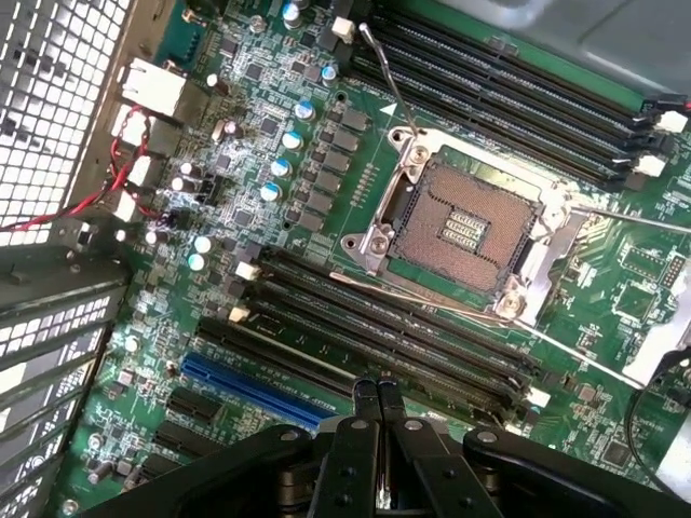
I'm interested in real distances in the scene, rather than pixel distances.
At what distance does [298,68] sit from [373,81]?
3.6 centimetres

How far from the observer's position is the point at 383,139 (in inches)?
7.99

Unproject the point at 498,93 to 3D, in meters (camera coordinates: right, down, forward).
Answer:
(0.072, -0.080, 0.197)

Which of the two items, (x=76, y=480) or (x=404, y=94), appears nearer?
(x=404, y=94)

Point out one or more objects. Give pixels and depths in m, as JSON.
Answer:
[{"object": "open processor socket", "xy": [463, 227], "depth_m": 0.205}, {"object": "perforated case wall", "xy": [53, 108], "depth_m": 0.150}]

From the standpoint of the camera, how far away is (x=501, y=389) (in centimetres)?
20.9

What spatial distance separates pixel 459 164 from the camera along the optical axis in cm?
20.2

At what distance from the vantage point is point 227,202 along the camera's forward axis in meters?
0.210

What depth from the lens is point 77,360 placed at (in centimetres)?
20.2

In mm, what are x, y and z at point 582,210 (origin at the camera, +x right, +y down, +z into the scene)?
(106, -24, 188)

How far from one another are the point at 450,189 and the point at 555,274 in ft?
0.215

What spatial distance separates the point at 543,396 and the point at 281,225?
0.148m

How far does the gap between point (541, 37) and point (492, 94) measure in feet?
0.102

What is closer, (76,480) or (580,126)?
(580,126)

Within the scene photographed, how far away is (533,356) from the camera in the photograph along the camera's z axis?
0.694 feet

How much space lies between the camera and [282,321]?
0.206m

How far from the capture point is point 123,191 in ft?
0.642
